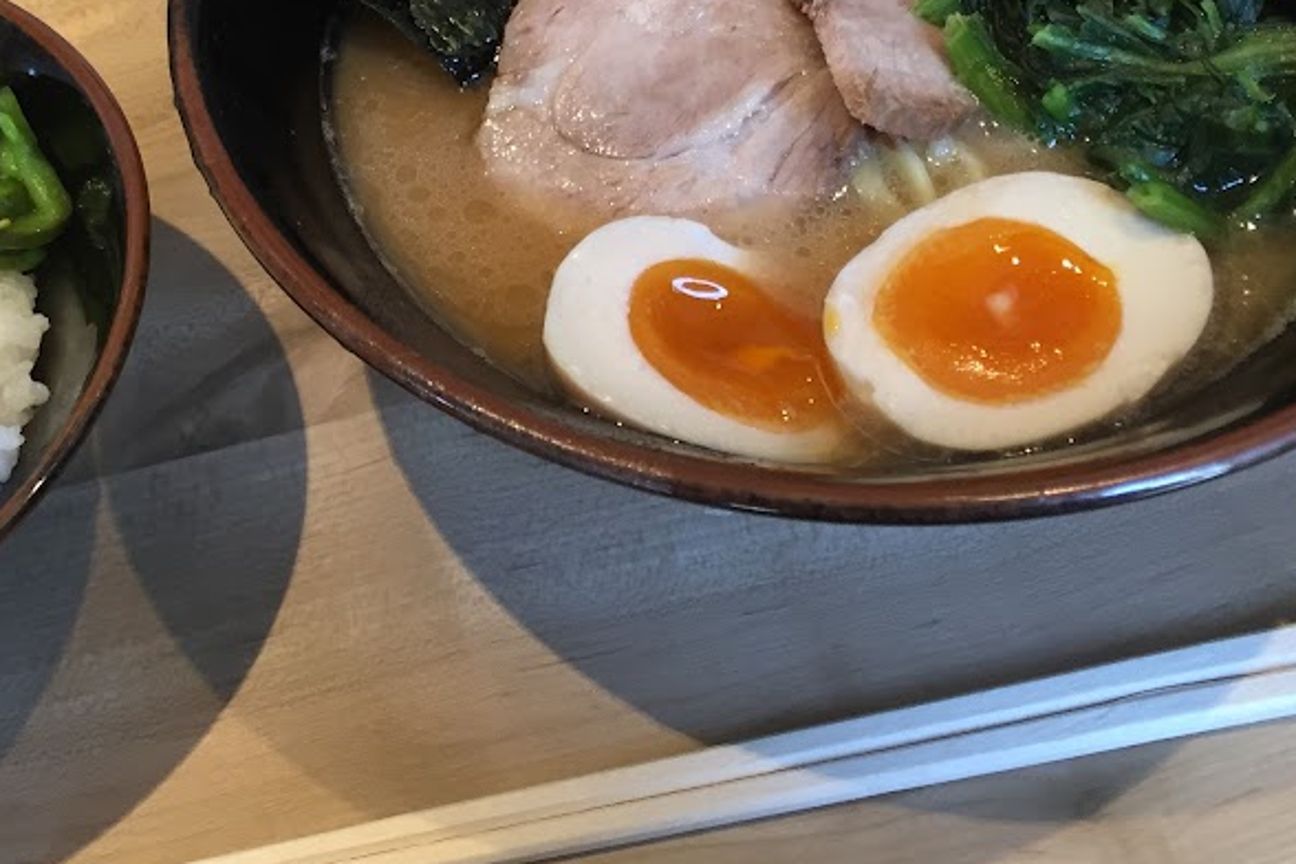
Operator: What is the depth value of the pork belly slice at column 660, row 82, in m?
Robot: Approximately 0.35 meters.
Operator: Who's farther from the camera here, the chopsticks at column 752, row 781 or the spot at column 710, row 42?
Robot: The spot at column 710, row 42 is further away.
Operator: What's the distance to the soft-boiled egg half at column 1014, row 314 from the camera position, in m?
Robot: I'd estimate 0.32 meters.
Operator: distance camera the green vegetable at column 1171, row 80
(Unit: m)
Robot: I'd estimate 0.33 meters.
Operator: Tell me the distance from the camera to the spot at column 1191, row 631. (Unit: m)
Robot: Around 0.32 meters.
Operator: how far between the pork belly slice at column 660, row 82 and the green vegetable at column 1171, row 80
(Unit: m)
Robot: It comes to 0.08 meters.
